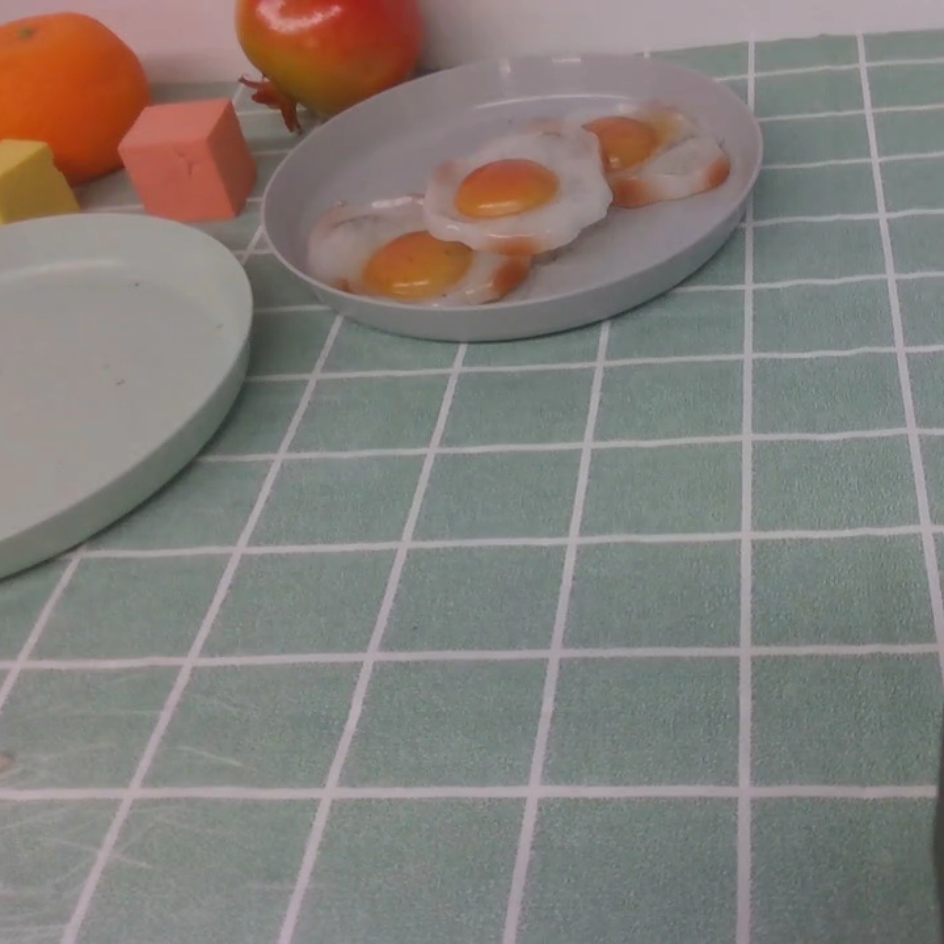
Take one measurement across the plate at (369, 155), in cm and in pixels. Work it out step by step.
Physical span ≈ 18.3 cm
Edge pixels: (262, 221), (757, 176)
Span in pixels = √((757 − 262)² + (221 − 176)²) = 497 px
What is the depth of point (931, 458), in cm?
33.6
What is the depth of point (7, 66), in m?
0.484
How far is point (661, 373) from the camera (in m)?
0.379
